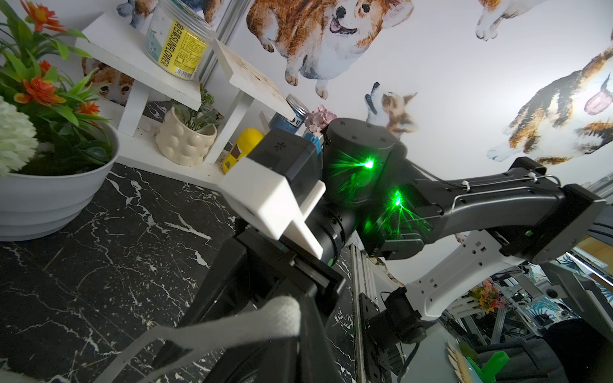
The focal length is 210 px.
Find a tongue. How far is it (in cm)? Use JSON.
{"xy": [335, 26], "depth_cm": 58.9}
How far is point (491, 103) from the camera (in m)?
0.581
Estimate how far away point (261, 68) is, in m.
0.657
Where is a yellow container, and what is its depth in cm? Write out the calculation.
Position in the image: (252, 136)
Edge pixels: (222, 166), (257, 130)
Size in pixels = sqrt((257 - 222)^2 + (166 - 130)^2) = 50 px
True size ≈ 12.1 cm
Depth = focal length * true size / size in pixels = 210 * 12.1 / 50 = 50.8 cm
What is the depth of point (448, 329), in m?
0.873
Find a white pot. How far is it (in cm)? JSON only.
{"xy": [184, 145], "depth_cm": 42.0}
